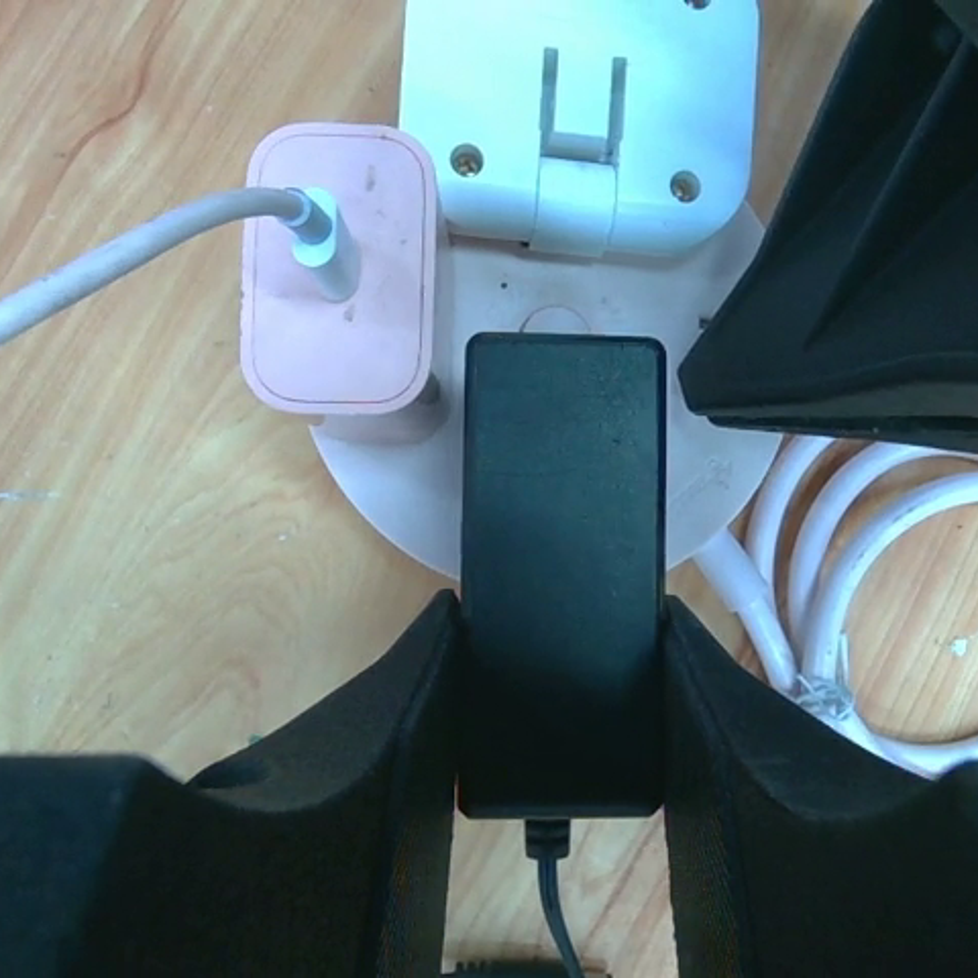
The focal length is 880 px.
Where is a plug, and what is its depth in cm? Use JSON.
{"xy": [337, 316], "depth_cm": 12.5}
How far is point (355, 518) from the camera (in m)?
0.194
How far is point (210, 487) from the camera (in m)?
0.191
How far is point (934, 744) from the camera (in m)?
0.213
